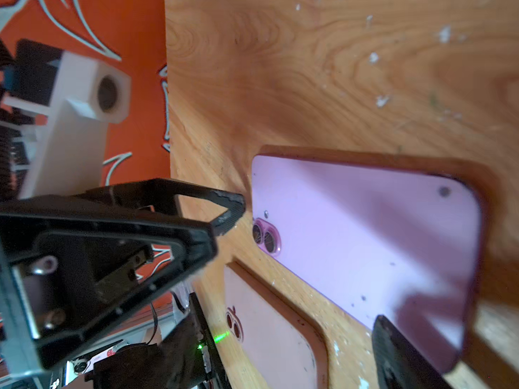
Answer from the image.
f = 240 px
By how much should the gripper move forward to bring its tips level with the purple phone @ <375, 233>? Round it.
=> roughly 2 cm
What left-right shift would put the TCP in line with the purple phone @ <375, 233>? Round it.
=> right 4 cm
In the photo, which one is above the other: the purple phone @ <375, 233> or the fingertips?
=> the purple phone @ <375, 233>
